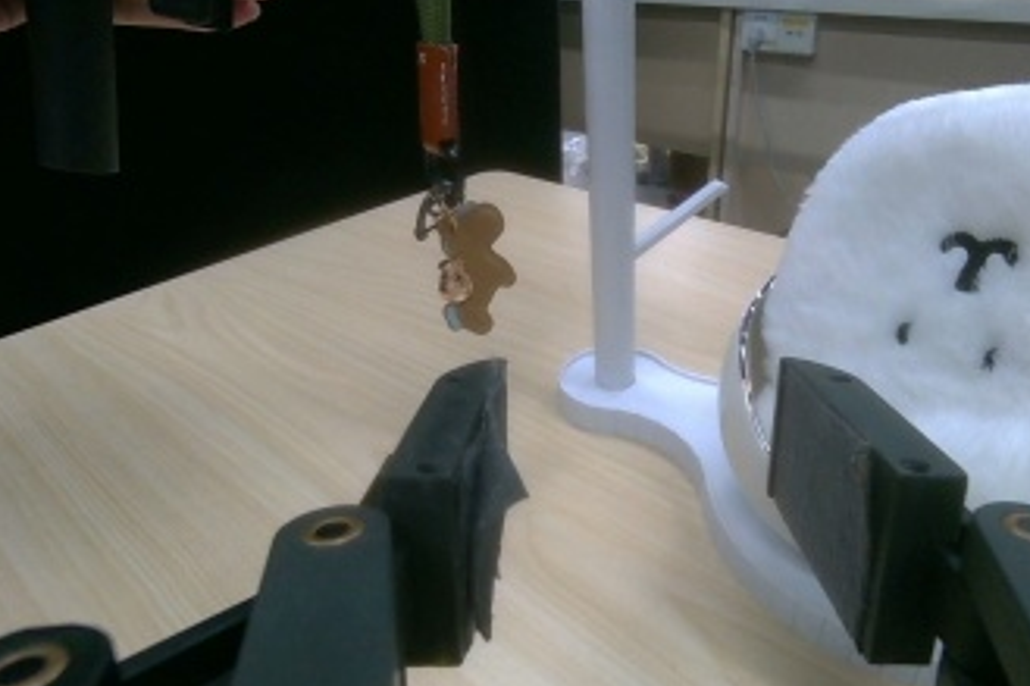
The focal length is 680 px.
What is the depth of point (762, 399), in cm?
23.8
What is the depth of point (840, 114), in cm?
141.6
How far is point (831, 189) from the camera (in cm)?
22.2
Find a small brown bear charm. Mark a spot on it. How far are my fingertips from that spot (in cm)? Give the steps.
Where the fingertips would meet: pixel (632, 406), depth ~ 11.2 cm
Small brown bear charm: pixel (474, 267), depth ~ 28.1 cm
Forward = object depth - fingertip depth = 28.1 - 11.2 = 16.9 cm
Right of the fingertips ~ -5.2 cm
Down from the fingertips ~ -4.7 cm
Straight-line distance = sqrt(forward**2 + right**2 + down**2) = sqrt(16.9**2 + (-5.2)**2 + (-4.7)**2) = 18.3 cm
